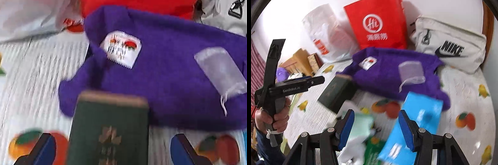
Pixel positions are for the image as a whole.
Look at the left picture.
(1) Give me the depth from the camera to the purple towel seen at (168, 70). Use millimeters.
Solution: Approximately 322 millimeters
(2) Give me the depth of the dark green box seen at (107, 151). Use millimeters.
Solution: Approximately 179 millimeters
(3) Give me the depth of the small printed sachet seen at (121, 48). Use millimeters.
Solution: Approximately 333 millimeters
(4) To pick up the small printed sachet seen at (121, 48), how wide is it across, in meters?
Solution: Approximately 0.064 meters
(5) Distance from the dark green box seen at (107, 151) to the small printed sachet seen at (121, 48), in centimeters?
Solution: Approximately 19.7 centimeters
